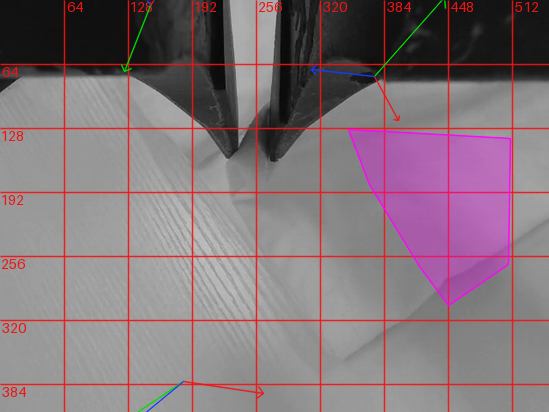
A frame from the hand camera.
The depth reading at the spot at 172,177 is 19.9 centimeters.
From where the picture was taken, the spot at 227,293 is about 18.4 centimeters away.
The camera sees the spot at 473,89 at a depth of 19.4 centimeters.
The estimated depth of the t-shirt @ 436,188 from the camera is 18.6 centimeters.
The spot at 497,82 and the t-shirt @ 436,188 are 6.4 centimeters apart.
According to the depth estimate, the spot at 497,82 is 19.4 centimeters from the camera.
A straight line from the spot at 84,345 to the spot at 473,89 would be 23.9 centimeters long.
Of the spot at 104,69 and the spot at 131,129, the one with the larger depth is the spot at 131,129.
